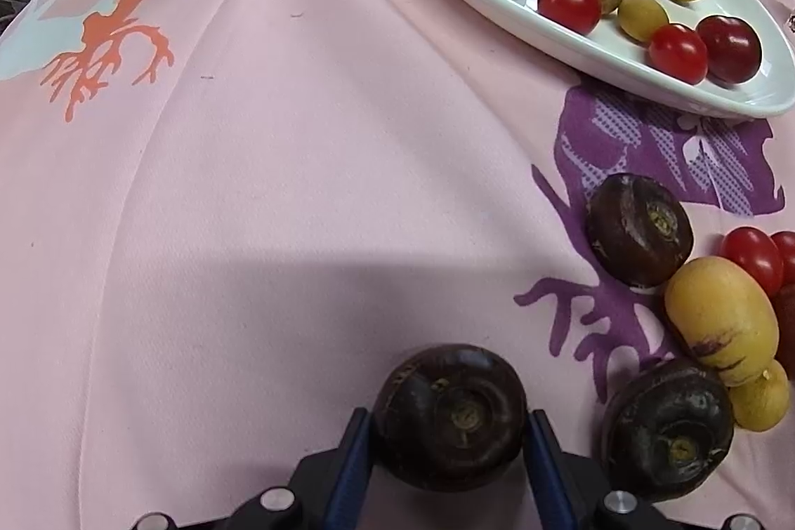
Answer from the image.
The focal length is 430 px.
Prompt: If this photo were turned upside down, would the dark fruit @ column 449, row 413 show up to the left or right of the red cherry tomato @ column 679, row 52?
Response: right

Prompt: Were the photo printed and hung upside down on a wall, which of the red cherry tomato @ column 679, row 52 or the dark fruit @ column 449, row 413 would be seen nearer the ceiling?
Response: the dark fruit

Prompt: After swapping the red cherry tomato @ column 679, row 52 with the dark fruit @ column 449, row 413, is the dark fruit @ column 449, row 413 on the left or right side of the red cherry tomato @ column 679, row 52, as seen by the camera?
Response: right

